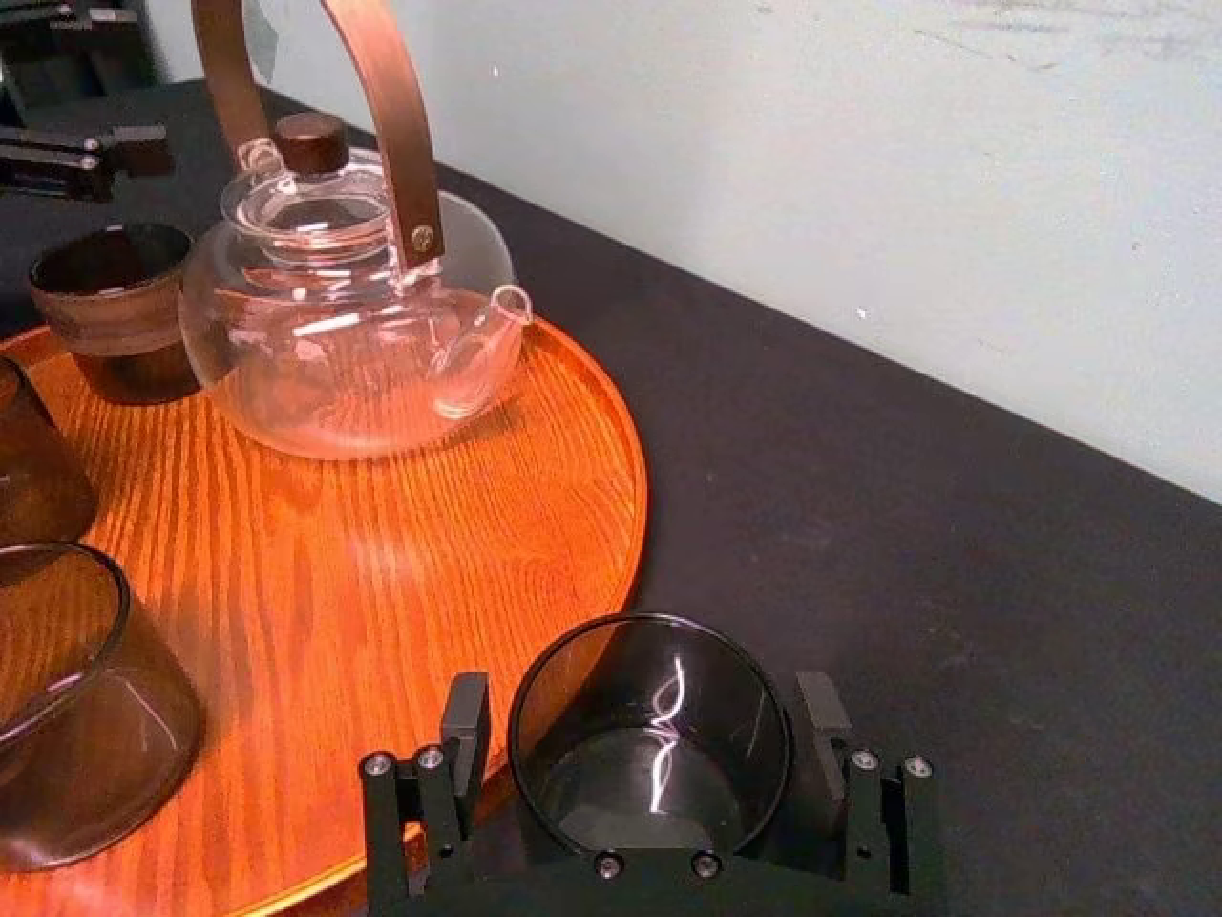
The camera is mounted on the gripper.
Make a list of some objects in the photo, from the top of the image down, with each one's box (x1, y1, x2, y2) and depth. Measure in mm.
1. glass teapot: [179, 0, 533, 458], 277 mm
2. orange wooden tray: [0, 321, 647, 917], 258 mm

